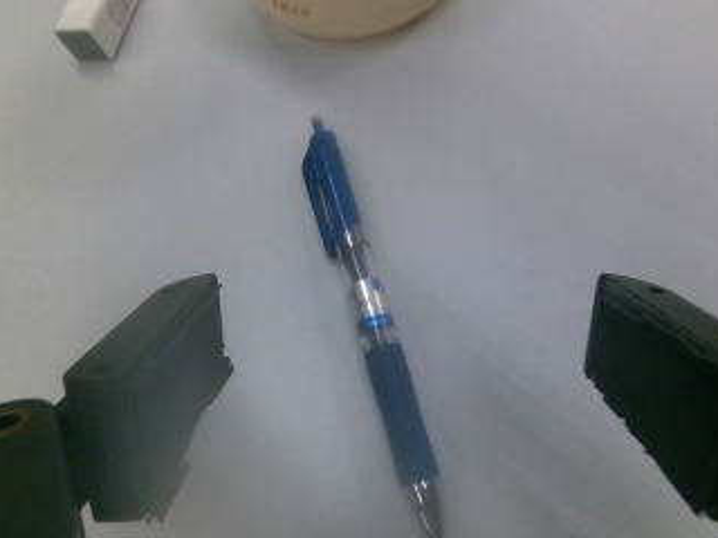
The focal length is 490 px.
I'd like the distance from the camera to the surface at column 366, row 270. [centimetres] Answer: 16cm
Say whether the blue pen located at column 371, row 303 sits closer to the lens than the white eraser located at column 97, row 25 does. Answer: yes
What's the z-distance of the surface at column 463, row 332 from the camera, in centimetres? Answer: 15cm
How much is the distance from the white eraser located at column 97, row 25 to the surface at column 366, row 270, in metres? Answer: 0.17m
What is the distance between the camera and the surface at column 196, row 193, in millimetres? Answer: 190mm
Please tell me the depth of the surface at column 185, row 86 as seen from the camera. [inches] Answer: 9in
